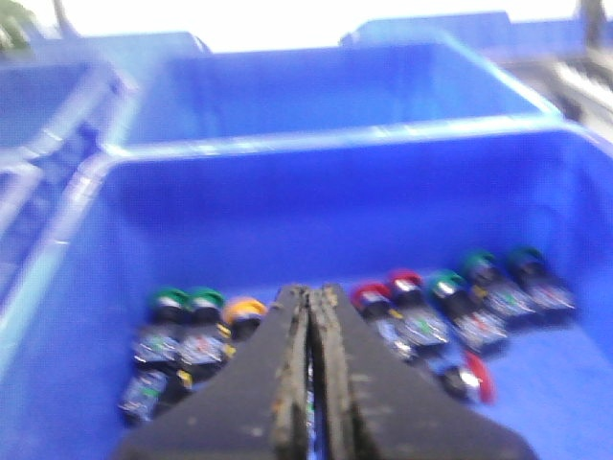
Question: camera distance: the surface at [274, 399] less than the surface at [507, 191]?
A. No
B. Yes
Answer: B.

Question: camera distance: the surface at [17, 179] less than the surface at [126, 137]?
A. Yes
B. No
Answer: A.

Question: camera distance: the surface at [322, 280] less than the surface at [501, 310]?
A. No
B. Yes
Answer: A.

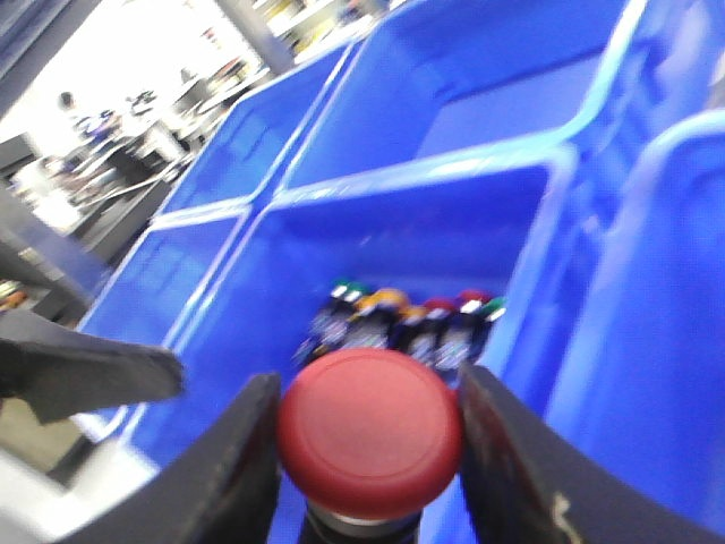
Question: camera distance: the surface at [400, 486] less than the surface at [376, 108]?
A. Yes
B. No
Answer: A.

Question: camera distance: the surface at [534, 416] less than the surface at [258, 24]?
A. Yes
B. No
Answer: A.

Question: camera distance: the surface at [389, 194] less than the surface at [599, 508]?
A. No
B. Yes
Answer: A.

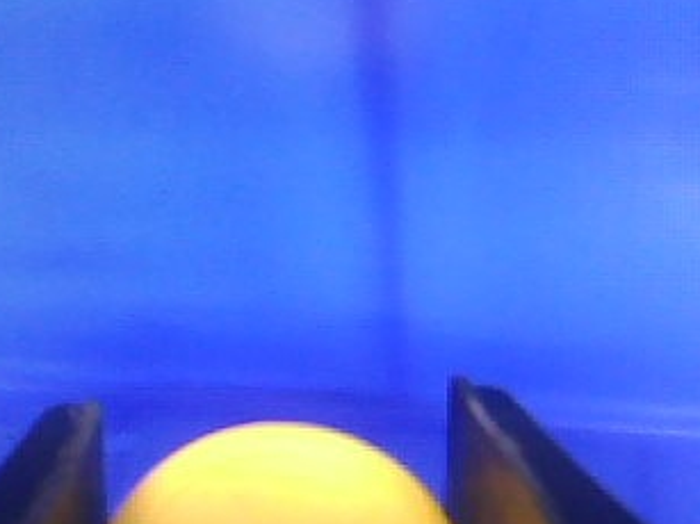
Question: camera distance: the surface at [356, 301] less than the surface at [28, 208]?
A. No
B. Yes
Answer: A.

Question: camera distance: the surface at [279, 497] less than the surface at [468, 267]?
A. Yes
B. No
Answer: A.

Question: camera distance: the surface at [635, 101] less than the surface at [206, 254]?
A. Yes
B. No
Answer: A.

